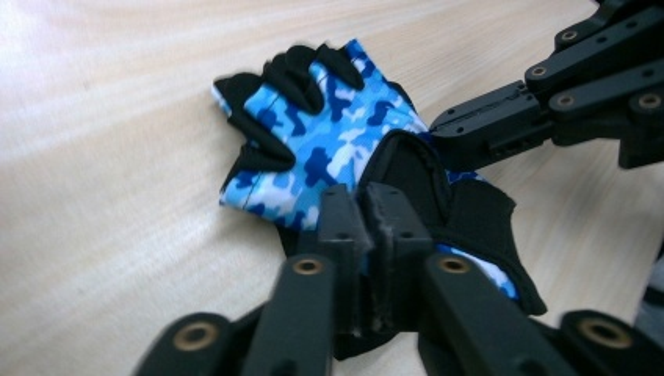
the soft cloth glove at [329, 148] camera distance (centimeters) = 11.5
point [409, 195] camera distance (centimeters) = 11.2
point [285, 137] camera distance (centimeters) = 11.7
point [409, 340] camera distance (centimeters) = 11.1
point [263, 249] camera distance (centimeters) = 11.5
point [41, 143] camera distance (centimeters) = 11.0
